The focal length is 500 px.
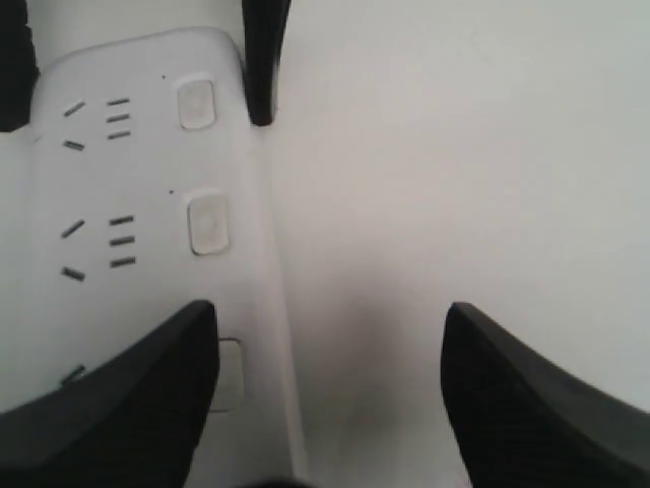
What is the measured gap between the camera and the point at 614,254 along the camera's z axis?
0.527ft

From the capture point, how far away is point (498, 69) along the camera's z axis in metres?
0.187

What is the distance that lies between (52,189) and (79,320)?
0.141ft

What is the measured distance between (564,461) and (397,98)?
144 millimetres

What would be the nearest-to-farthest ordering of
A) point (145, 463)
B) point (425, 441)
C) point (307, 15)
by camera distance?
point (145, 463) → point (425, 441) → point (307, 15)

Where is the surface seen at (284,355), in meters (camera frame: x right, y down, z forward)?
(-0.011, 0.036, 0.140)

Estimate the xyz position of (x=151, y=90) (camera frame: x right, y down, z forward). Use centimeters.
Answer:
(-5.6, -4.3, 16.4)

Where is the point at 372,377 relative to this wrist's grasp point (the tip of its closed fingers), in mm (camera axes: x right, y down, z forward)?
(14, 14, 34)

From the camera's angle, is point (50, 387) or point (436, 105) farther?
point (436, 105)

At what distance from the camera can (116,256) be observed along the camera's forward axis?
145 millimetres

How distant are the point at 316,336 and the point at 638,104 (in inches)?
5.40

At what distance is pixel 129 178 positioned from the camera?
15.3 centimetres

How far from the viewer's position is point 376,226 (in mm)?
170

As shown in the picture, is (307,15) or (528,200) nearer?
(528,200)

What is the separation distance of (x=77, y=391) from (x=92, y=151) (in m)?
0.102

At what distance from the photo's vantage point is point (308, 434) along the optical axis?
5.92 inches

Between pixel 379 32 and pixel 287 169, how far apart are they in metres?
0.067

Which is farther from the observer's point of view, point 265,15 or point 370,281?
point 370,281

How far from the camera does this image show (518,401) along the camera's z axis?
0.079 meters

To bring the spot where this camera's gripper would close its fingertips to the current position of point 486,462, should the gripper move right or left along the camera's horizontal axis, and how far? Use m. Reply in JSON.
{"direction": "right", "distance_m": 0.029}

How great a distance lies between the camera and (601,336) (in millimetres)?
154

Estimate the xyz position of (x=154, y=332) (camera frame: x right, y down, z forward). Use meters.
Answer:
(-0.033, 0.021, 0.098)

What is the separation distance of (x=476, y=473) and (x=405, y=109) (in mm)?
125

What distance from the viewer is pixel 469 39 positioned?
7.56 inches

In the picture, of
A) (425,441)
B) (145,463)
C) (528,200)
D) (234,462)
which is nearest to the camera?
(145,463)

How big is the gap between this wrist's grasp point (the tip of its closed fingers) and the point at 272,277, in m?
0.037

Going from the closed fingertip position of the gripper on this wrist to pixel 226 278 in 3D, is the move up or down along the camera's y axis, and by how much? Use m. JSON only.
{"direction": "up", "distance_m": 0.019}
